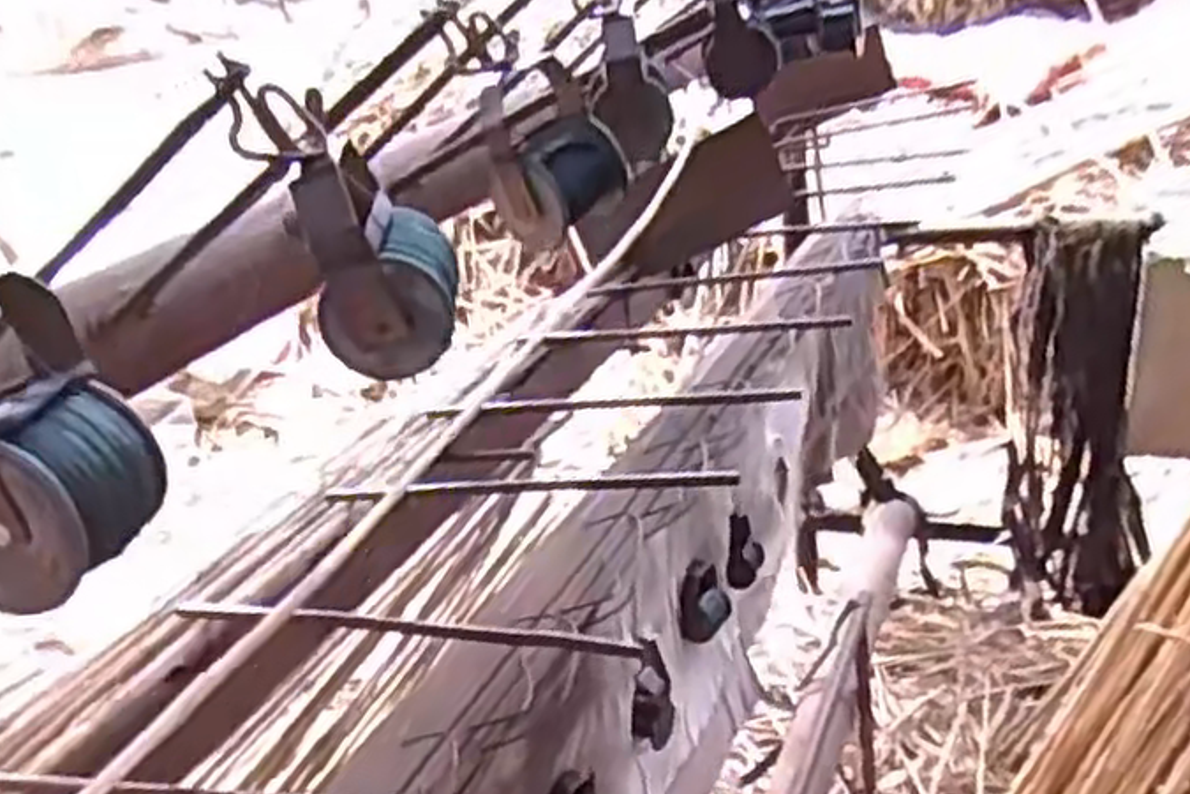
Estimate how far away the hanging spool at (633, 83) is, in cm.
67.0
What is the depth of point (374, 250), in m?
0.410
